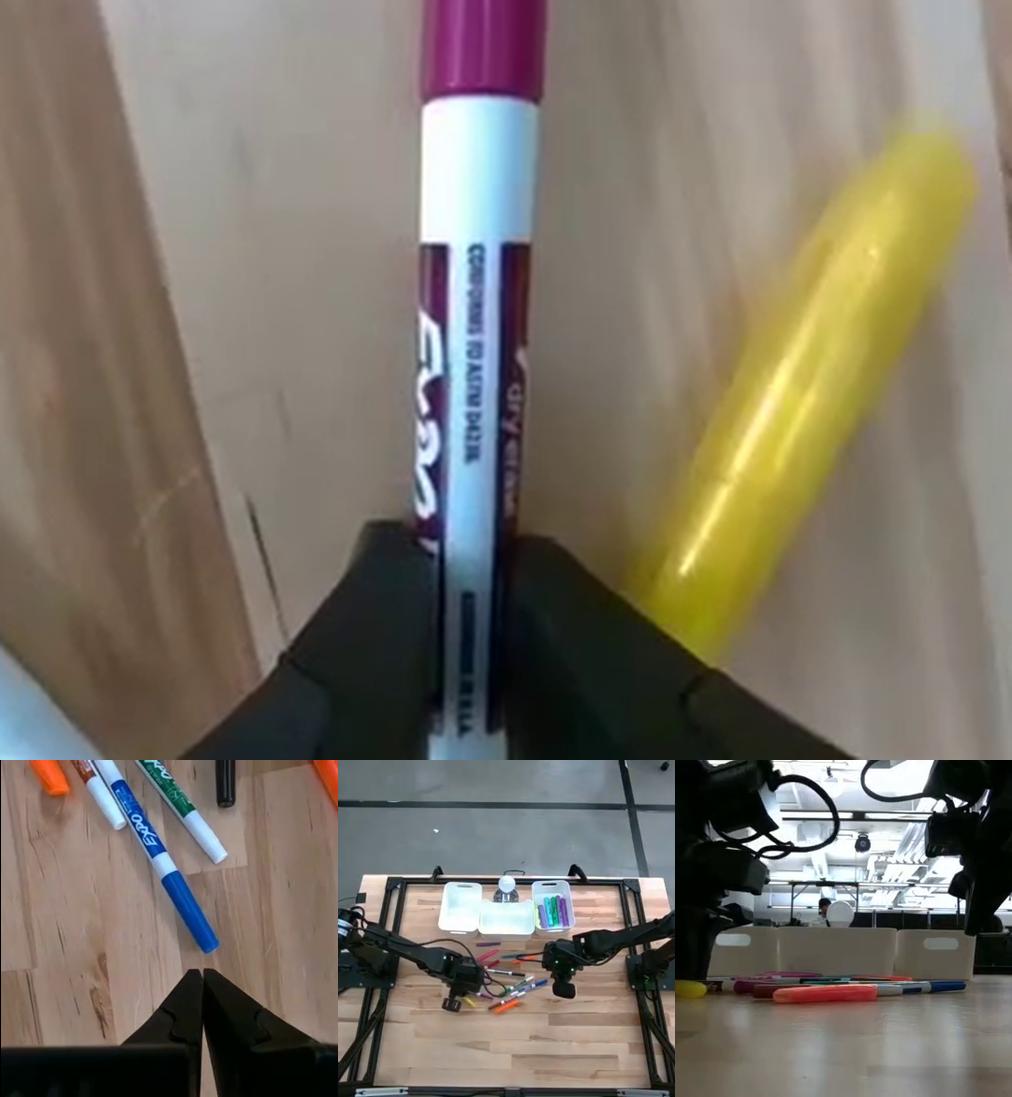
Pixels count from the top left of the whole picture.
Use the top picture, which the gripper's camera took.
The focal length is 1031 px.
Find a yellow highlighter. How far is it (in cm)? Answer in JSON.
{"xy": [797, 399], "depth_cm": 10.3}
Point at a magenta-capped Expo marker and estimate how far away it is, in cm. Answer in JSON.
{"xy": [477, 179], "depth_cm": 9.0}
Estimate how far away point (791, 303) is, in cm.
10.6
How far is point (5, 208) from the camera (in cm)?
10.2
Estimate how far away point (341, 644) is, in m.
0.077
